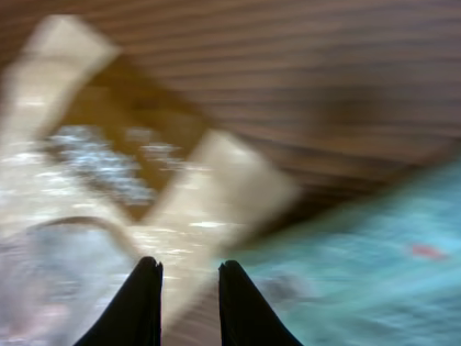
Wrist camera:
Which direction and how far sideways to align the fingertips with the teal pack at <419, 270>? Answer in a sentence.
The lateral move that lines the hand up with the teal pack at <419, 270> is 3.6 inches to the right.
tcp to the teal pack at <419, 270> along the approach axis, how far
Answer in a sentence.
The approach-axis offset between the TCP and the teal pack at <419, 270> is 1.5 inches.
